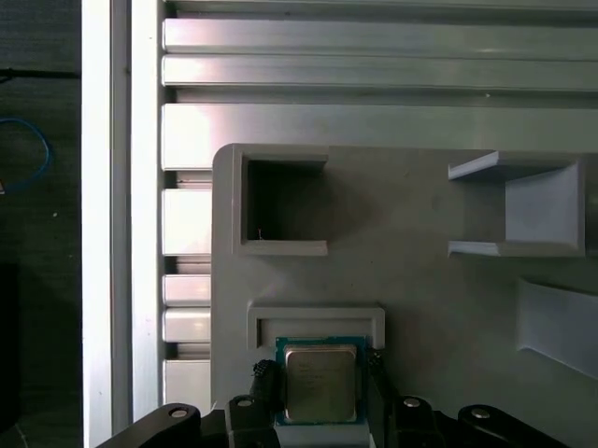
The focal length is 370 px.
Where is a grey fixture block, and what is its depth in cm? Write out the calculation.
Location: (545, 186)
Edges: (517, 154), (517, 256)
Span in the image = 256 − 154 = 102 px
True span ≈ 3.7 cm
Depth = focal length × true span / span in the image = 370 × 3.7 / 102 = 13.4 cm
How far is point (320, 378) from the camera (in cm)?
15.0
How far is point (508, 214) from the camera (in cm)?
16.9
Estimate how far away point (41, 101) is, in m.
1.025
